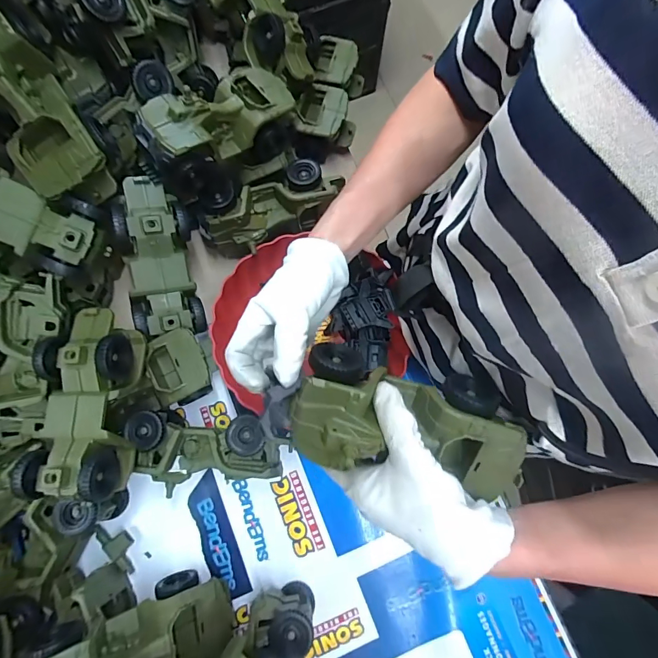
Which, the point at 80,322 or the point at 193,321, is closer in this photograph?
the point at 80,322

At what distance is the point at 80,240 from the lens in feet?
1.349

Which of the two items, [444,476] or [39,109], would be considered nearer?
[444,476]

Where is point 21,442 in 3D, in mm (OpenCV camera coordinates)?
(-330, 122, 424)

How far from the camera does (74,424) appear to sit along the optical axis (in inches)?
15.12

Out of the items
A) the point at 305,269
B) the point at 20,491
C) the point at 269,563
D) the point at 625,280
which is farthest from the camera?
the point at 269,563

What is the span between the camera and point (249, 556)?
18.76 inches

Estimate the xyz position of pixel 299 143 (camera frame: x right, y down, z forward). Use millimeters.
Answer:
(-44, -272, 581)

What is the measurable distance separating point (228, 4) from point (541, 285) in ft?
1.777

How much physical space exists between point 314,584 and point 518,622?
0.808 ft

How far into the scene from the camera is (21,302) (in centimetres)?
39.4

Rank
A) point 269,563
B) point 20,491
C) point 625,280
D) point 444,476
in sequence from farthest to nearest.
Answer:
point 269,563
point 20,491
point 444,476
point 625,280

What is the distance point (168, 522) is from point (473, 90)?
1.869 feet

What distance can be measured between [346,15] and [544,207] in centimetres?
121.3

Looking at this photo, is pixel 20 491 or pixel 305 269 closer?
pixel 305 269

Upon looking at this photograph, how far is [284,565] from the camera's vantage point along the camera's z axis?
47.6 centimetres

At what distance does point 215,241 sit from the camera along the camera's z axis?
50.6 cm

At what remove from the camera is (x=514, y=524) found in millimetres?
291

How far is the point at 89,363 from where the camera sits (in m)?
0.392

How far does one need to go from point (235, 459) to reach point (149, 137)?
35.4 centimetres

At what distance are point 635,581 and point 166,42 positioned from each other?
71.6cm

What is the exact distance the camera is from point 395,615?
0.466m

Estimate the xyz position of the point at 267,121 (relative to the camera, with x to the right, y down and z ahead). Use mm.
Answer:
(-71, -238, 453)
